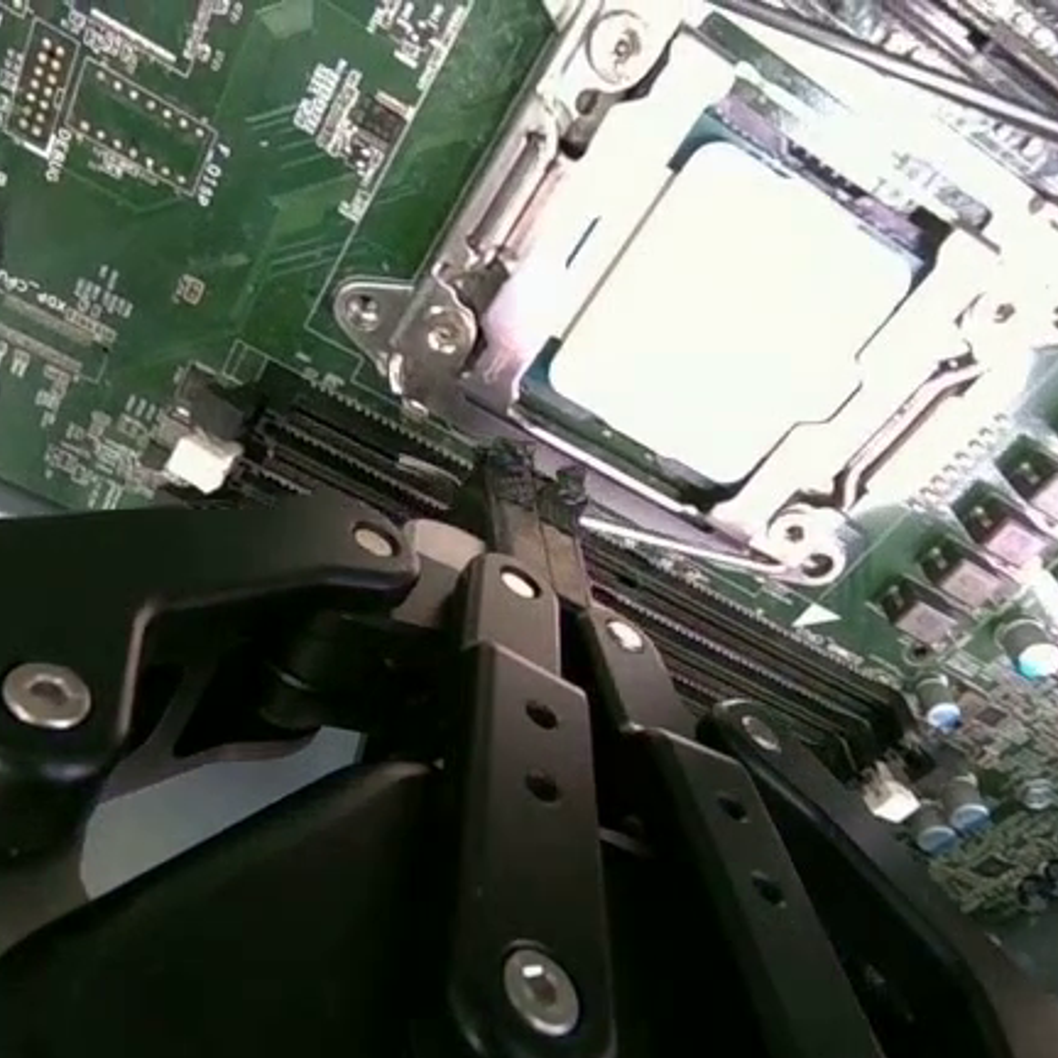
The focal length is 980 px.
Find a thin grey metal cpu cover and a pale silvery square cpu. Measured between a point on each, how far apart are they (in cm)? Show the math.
Thin grey metal cpu cover: at (488, 206), depth ≈ 13.9 cm
Pale silvery square cpu: at (721, 304), depth ≈ 14.3 cm
Difference in the image plane ≈ 3.7 cm
Depth difference = 14.3 − 13.9 = 0.4 cm
Straight-line distance = √(difference in the image plane² + depth difference²) = √(3.7² + 0.4²) = 3.7 cm
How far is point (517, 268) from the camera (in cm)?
14.3
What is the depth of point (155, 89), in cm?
13.7
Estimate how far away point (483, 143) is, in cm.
13.9
